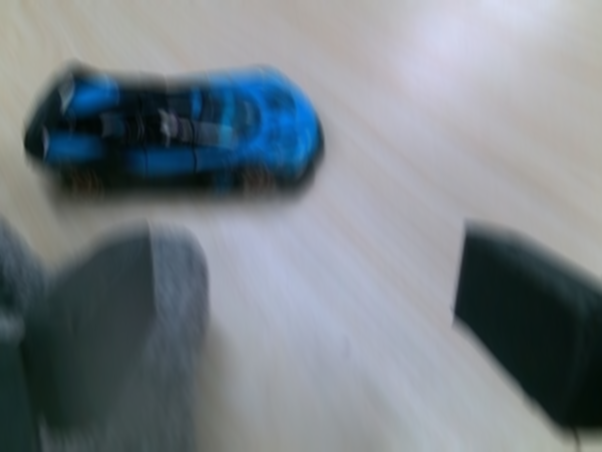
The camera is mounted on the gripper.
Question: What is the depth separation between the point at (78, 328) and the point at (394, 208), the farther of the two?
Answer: 14.8 centimetres

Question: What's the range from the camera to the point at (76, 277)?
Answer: 6.9 centimetres

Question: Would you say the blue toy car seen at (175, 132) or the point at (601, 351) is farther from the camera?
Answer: the blue toy car seen at (175, 132)

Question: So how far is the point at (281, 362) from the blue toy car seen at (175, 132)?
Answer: 11.8 centimetres

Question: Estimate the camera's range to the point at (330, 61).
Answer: 26.7 centimetres

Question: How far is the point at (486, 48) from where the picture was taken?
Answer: 26.9 centimetres

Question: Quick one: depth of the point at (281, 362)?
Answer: 16.9 centimetres

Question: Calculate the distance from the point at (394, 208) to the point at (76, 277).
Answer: 16.4 centimetres

